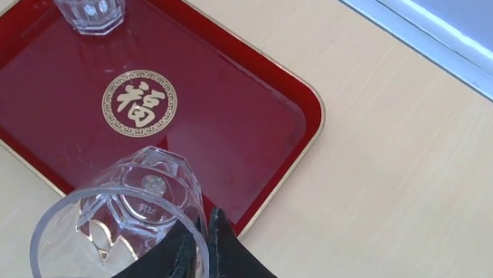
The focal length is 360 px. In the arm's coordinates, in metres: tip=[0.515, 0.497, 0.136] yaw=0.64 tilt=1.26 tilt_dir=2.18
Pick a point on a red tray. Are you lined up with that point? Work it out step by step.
Red tray: at (41, 84)
Going straight down, the gripper lands at: (200, 254)
Offset right in the image ≈ -0.120 m
Offset up in the image ≈ 0.125 m
Image right, in the arm's axes = (cos(yaw), sin(yaw)) = (cos(0.64), sin(0.64)) = (0.802, 0.597)
Image up, in the arm's axes = (-sin(yaw), cos(yaw)) = (-0.597, 0.802)
Move = offset right × image right + offset up × image up = -0.120 × (0.802, 0.597) + 0.125 × (-0.597, 0.802) = (-0.171, 0.029) m
New position = tip + move = (0.515, 0.497) + (-0.171, 0.029) = (0.344, 0.526) m
Length of the move = √((-0.171)² + 0.029²) = 0.173 m
Lined up (within 0.02 m)? 0.173 ≥ 0.02, so no
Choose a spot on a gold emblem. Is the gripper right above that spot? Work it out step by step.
Gold emblem: at (139, 100)
Going straight down, the gripper lands at: (200, 254)
Offset right in the image ≈ -0.047 m
Offset up in the image ≈ 0.113 m
Image right, in the arm's axes = (cos(yaw), sin(yaw)) = (cos(0.64), sin(0.64)) = (0.802, 0.597)
Image up, in the arm's axes = (-sin(yaw), cos(yaw)) = (-0.597, 0.802)
Move = offset right × image right + offset up × image up = -0.047 × (0.802, 0.597) + 0.113 × (-0.597, 0.802) = (-0.105, 0.063) m
New position = tip + move = (0.515, 0.497) + (-0.105, 0.063) = (0.410, 0.560) m
Length of the move = √((-0.105)² + 0.063²) = 0.122 m
Lined up (within 0.02 m)? 0.122 ≥ 0.02, so no
